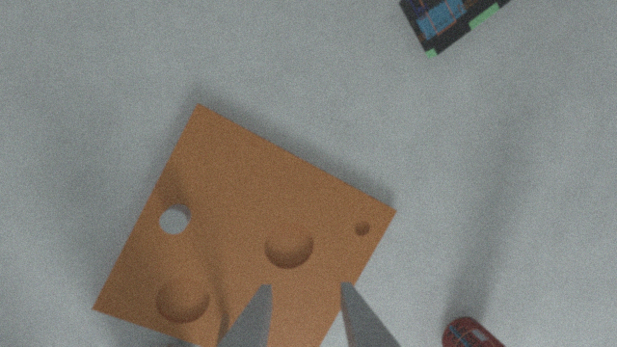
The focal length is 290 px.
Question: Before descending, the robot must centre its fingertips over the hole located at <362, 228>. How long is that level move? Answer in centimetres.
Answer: 9.7

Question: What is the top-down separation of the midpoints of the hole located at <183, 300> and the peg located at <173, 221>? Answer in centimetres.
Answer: 8.4

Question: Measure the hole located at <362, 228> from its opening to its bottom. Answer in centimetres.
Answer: 0.4

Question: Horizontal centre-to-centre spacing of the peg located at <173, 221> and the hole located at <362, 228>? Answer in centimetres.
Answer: 17.6

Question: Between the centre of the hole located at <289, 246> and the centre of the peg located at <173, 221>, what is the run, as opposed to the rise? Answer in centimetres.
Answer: 10.6

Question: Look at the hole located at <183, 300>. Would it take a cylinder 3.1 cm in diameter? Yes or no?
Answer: Yes

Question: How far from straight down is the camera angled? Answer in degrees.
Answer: 14

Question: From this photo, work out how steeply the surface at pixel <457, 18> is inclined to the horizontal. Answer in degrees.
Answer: 0

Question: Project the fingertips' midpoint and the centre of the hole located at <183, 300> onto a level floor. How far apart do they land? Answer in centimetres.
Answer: 13.7

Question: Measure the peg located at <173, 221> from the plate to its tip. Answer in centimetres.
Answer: 1.7

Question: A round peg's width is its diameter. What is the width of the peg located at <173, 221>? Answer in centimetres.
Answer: 2.2

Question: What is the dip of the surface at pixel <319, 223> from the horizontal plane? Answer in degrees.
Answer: 0

